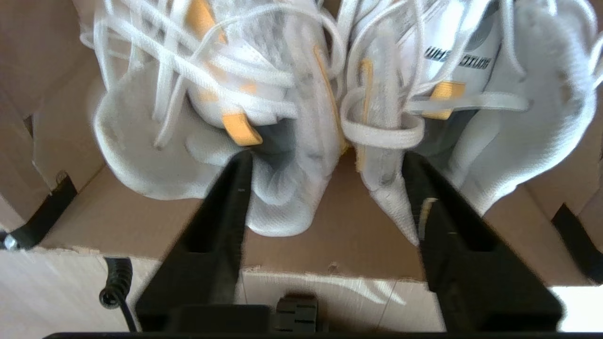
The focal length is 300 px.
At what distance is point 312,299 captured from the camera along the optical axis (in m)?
0.416

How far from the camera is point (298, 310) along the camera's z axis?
388 mm

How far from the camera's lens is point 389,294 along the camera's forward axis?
0.411m

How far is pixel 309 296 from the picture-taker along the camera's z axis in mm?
417

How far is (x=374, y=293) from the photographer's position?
0.411 m

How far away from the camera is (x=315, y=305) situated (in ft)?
1.306
